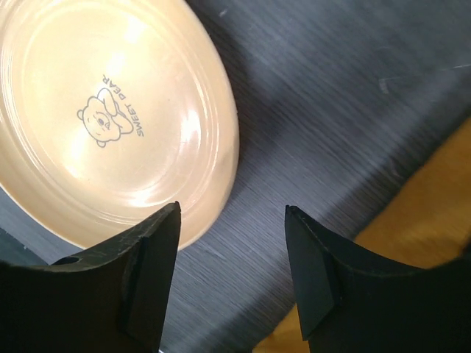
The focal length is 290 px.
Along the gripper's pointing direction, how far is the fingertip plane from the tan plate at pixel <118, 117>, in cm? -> 7.3 centimeters
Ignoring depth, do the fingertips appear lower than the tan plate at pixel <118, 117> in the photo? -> yes
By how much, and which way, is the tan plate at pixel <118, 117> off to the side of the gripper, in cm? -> left 7.8 centimeters
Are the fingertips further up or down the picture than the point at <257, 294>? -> up
